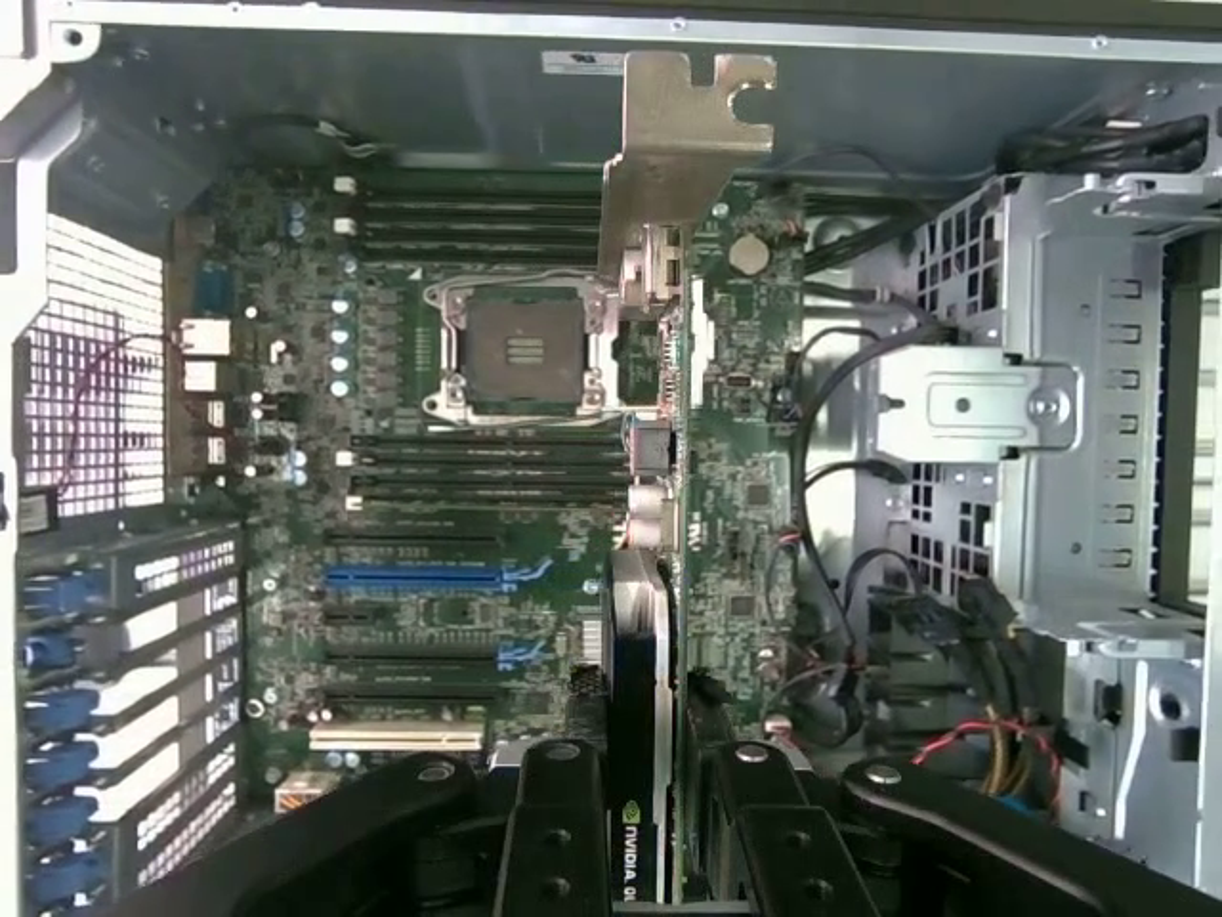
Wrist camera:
length (the silver bracket at 951,402): 8.6 centimetres
grip width for the silver bracket at 951,402: 4.7 centimetres
depth at the silver bracket at 951,402: 31.2 centimetres
